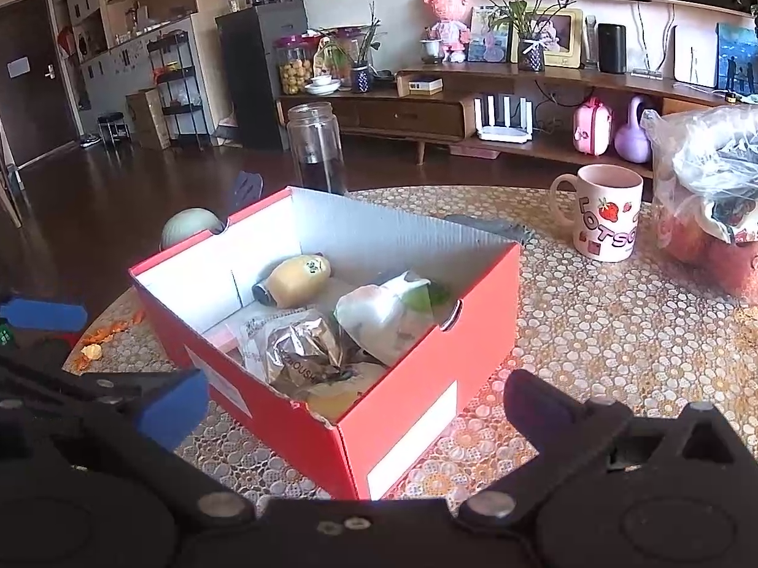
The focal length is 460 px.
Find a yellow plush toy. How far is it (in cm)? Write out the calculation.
Location: (301, 280)
Edges: (264, 304), (326, 258)
Size in pixels = sqrt((326 - 264)**2 + (304 - 258)**2) = 77 px
Actual size ~ 8.4 cm
Depth = focal length * actual size / size in pixels = 460 * 8.4 / 77 = 50.2 cm
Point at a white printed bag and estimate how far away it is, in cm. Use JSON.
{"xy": [387, 314], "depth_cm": 33.5}
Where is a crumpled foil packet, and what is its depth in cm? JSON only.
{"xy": [307, 348], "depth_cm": 32.8}
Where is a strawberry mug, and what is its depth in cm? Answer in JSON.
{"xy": [605, 213], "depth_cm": 45.0}
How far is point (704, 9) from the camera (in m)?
1.22
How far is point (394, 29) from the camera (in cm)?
214.9
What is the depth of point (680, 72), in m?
1.40
